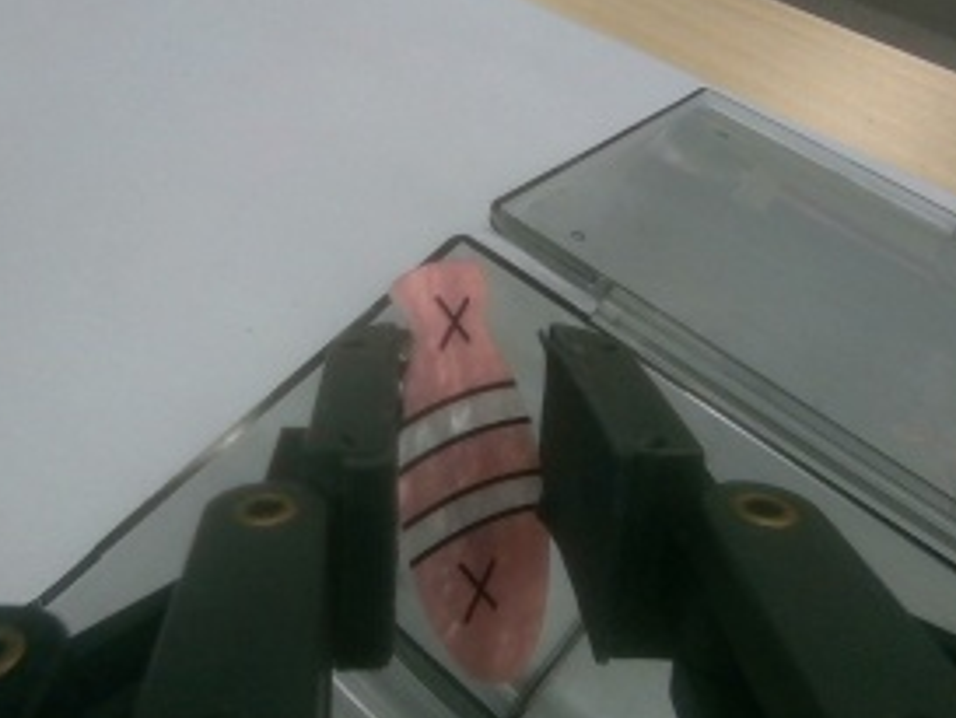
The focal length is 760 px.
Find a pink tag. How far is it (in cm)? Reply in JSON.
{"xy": [453, 478], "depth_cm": 9.7}
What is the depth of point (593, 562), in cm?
8.0
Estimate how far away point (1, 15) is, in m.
0.27
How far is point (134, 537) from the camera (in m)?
0.16
